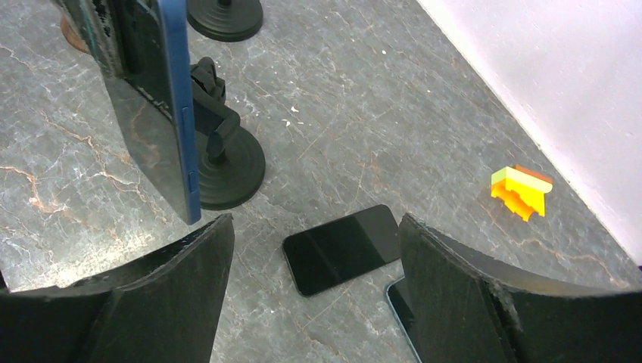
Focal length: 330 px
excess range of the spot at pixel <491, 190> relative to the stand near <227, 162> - 10.2 cm
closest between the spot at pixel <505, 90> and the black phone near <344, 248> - The black phone near <344, 248>
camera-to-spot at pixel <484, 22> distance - 56.3 cm
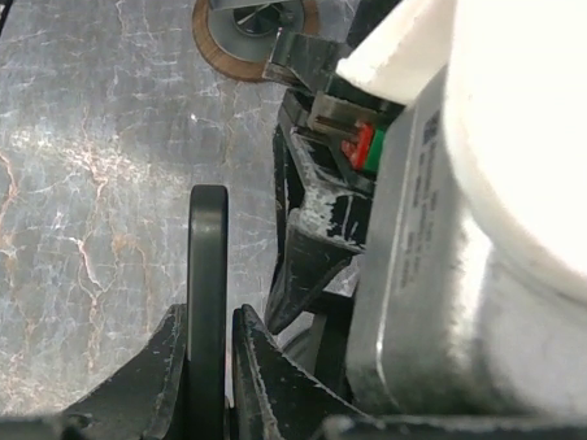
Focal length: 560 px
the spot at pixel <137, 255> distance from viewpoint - 38.5 cm
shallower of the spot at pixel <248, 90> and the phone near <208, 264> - The phone near <208, 264>
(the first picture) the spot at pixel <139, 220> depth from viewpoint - 34.8 cm
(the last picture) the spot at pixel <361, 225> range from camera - 10.9 cm
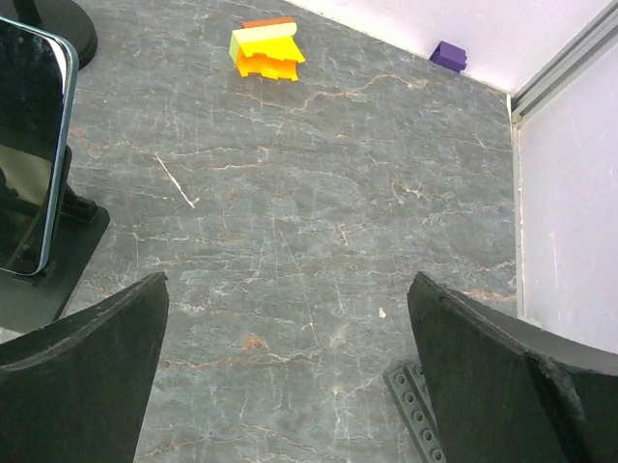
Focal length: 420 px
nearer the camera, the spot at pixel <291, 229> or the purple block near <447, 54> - The spot at pixel <291, 229>
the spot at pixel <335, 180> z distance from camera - 44.3 cm
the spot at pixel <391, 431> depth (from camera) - 34.9 cm
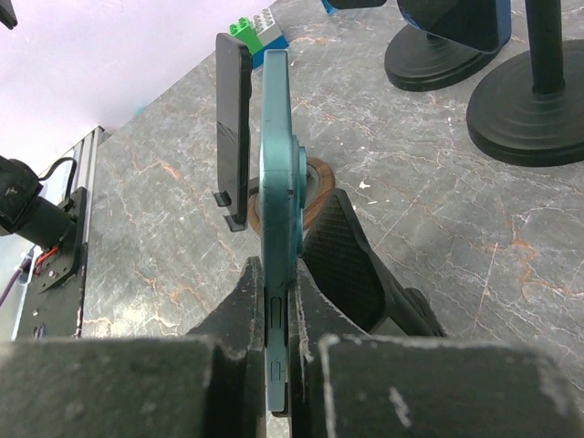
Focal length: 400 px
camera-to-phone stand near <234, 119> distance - 29.9 cm
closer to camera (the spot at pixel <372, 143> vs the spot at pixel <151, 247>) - The spot at pixel <372, 143>
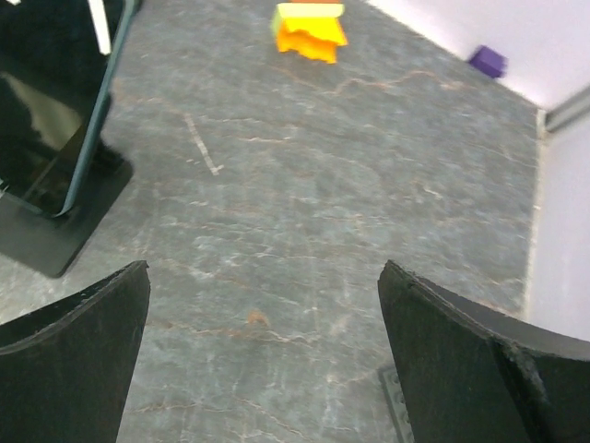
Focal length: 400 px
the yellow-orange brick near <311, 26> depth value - 43.2 cm
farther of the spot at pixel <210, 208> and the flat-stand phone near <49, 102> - The spot at pixel <210, 208>
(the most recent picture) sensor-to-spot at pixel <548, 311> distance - 44.6 cm
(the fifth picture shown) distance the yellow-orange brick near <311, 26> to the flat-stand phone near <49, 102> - 30.3 cm
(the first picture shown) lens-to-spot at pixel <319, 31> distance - 52.1 cm
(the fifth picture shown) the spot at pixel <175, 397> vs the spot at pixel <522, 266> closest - The spot at pixel <175, 397>
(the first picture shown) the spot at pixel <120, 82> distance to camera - 14.7 cm
